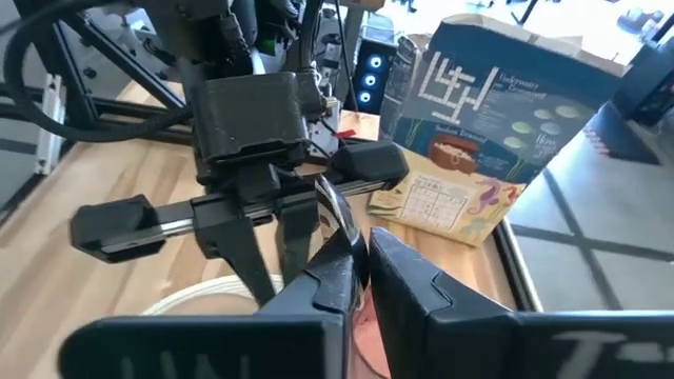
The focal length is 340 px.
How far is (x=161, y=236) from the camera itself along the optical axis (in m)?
0.195

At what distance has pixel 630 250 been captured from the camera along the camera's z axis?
183.0 cm

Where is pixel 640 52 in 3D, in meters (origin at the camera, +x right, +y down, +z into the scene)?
(2.483, -1.128, 2.775)

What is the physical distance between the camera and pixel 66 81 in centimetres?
52.3

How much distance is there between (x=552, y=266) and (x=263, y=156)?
1.887m

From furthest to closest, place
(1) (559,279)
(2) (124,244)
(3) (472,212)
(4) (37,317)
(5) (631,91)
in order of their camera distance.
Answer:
(5) (631,91)
(1) (559,279)
(3) (472,212)
(4) (37,317)
(2) (124,244)

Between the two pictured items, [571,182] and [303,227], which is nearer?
[303,227]

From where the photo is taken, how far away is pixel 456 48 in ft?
1.237

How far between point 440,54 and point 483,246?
33.8 centimetres

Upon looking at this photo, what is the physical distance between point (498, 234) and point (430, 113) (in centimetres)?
28.2

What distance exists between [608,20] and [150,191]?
13.576 ft

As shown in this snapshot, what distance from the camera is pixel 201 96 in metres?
0.150

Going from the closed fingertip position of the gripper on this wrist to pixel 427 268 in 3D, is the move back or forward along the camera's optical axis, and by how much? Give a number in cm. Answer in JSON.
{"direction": "back", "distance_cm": 3.3}

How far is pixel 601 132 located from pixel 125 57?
324.0cm

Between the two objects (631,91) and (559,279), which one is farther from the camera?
(631,91)

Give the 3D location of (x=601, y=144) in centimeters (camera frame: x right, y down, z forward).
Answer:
(197.7, -34.2, 253.0)

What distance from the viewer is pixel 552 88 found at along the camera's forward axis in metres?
0.366

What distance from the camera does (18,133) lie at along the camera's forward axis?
1.864ft

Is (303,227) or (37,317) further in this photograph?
(37,317)

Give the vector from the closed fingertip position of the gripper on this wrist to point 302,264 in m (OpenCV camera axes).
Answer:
(-0.029, 0.024, 0.088)

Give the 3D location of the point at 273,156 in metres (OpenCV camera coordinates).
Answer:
(-0.033, -0.018, 0.184)

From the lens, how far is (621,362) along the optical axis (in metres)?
0.038

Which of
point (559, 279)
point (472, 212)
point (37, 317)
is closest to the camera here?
point (37, 317)

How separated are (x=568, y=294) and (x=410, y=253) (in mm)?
1874

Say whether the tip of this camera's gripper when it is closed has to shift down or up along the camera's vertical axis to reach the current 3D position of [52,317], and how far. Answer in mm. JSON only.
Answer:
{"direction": "down", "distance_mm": 126}

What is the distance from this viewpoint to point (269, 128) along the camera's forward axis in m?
0.154

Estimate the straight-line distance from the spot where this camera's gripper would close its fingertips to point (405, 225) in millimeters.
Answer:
477
